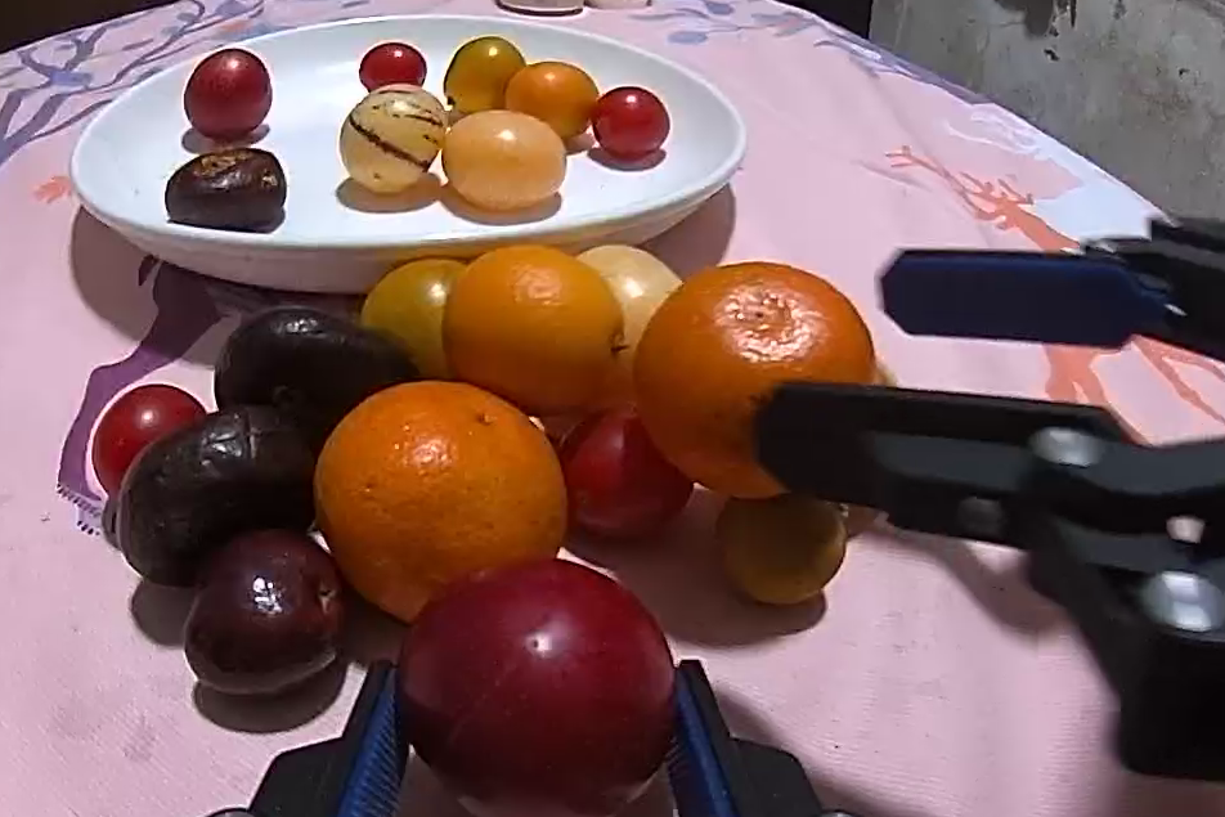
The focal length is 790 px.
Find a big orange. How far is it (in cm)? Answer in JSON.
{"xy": [440, 480], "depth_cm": 13.0}
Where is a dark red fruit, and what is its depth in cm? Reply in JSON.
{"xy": [533, 672], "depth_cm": 9.6}
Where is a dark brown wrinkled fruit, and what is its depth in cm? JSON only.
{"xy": [239, 468], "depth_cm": 13.4}
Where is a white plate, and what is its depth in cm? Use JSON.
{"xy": [326, 247], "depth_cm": 18.4}
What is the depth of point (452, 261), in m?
0.186
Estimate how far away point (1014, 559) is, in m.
0.169
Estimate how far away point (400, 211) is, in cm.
25.6
